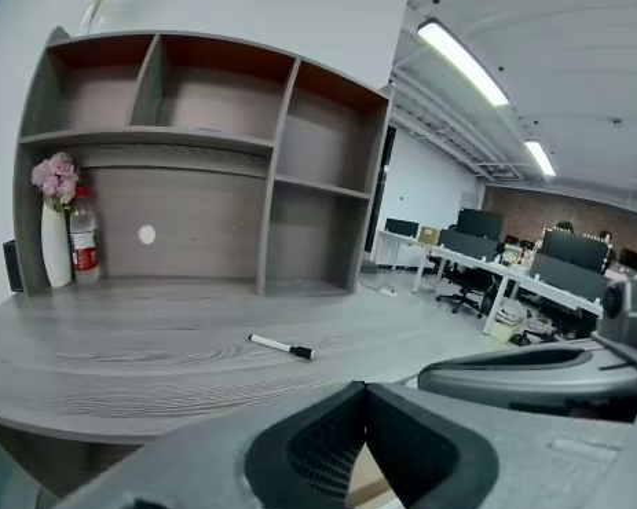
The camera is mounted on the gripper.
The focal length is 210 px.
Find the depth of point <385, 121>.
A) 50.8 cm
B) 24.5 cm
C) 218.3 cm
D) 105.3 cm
A
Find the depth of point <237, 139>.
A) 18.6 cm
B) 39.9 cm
B
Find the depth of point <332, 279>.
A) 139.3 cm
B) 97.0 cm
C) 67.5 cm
C
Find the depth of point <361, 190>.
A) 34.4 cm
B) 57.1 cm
B
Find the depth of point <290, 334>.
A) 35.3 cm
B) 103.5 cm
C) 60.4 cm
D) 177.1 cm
A
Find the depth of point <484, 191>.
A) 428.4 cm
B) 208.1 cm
A
